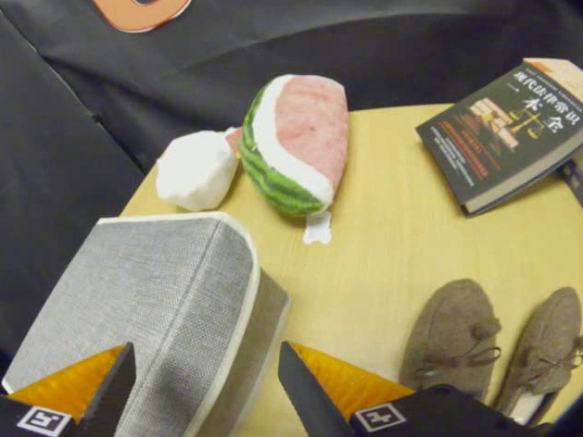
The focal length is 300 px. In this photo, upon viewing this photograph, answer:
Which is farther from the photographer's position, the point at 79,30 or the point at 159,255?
the point at 79,30

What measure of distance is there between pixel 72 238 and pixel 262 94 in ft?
2.802

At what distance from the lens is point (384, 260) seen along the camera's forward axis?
0.346 metres

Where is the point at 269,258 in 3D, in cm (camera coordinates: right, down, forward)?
(-2.9, 6.2, 39.9)

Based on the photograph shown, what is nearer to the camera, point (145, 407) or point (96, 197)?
point (145, 407)

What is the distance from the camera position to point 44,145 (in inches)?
26.58

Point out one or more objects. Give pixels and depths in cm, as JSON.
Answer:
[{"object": "plush watermelon slice", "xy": [294, 142], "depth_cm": 36.6}, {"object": "storage box", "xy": [159, 322], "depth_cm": 17.1}, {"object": "light wooden table", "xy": [400, 248], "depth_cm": 34.8}]

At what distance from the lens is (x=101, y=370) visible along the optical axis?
0.304ft

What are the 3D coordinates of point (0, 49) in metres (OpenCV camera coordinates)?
(-0.837, -0.635, 0.418)

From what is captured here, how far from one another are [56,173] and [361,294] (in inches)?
37.75

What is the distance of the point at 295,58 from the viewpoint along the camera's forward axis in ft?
1.915

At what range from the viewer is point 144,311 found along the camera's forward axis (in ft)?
0.599

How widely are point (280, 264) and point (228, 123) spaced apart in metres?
0.546

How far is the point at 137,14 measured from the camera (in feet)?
1.643

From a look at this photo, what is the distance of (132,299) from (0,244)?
2.889 feet

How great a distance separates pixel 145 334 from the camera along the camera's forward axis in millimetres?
168

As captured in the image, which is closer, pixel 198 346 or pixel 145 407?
pixel 145 407

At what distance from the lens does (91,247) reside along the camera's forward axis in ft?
0.872
